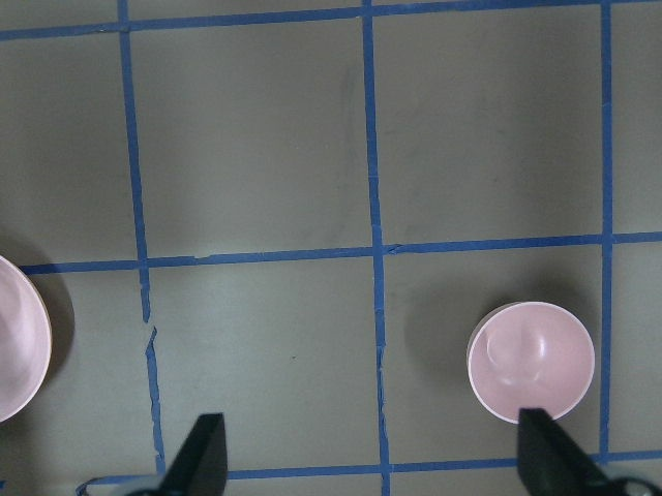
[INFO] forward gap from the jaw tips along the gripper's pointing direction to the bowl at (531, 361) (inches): 13
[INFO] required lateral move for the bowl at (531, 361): right
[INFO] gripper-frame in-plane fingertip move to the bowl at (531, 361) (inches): right 7 / down 4
